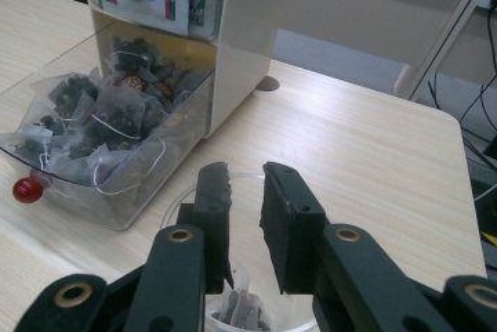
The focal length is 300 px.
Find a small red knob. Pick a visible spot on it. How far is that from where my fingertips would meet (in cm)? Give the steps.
Where the fingertips would meet: pixel (241, 183), depth ~ 11.2 cm
Small red knob: pixel (28, 188), depth ~ 19.3 cm
Ahead = object depth - fingertip depth = 19.3 - 11.2 = 8.1 cm
Right of the fingertips ~ -13.1 cm
Down from the fingertips ~ 0.8 cm
Straight-line distance = sqrt(ahead**2 + right**2 + down**2) = sqrt(8.1**2 + (-13.1)**2 + 0.8**2) = 15.4 cm
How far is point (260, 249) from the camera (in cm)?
21.8
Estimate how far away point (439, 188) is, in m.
0.285
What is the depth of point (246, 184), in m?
0.264
